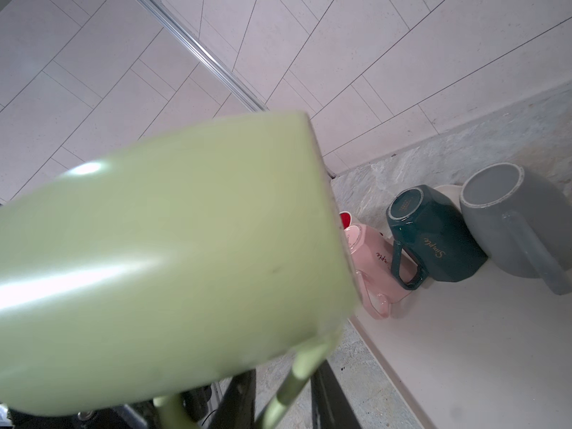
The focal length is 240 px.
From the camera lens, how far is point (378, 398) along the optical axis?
300 millimetres

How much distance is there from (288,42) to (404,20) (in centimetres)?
26.3

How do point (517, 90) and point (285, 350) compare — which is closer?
point (285, 350)

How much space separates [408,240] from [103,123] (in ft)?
2.62

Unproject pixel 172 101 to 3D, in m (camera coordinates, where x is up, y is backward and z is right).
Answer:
(0.315, -0.743, -0.345)

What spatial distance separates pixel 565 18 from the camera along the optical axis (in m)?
0.34

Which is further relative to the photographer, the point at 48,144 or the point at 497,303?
the point at 48,144

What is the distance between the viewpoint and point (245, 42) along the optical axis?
0.67 meters

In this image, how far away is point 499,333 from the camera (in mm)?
245

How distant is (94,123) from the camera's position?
2.171ft

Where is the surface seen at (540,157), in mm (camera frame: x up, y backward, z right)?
(69, -329, 337)

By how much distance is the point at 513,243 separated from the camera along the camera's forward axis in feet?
0.76

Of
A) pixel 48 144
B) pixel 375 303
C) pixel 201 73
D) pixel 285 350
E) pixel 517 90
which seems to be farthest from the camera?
pixel 201 73

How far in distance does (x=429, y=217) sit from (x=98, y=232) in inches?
11.96

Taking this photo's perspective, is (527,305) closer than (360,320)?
Yes

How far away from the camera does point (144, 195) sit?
0.05 metres

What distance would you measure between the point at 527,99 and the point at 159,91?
33.42 inches

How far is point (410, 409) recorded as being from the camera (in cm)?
25.9

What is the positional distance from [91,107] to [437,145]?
2.839 feet

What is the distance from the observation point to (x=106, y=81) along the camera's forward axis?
680 mm

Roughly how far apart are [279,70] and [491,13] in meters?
0.45

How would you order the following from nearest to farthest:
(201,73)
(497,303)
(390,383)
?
(497,303) → (390,383) → (201,73)

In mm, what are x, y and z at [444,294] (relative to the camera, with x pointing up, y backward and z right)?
(-100, -313, 208)
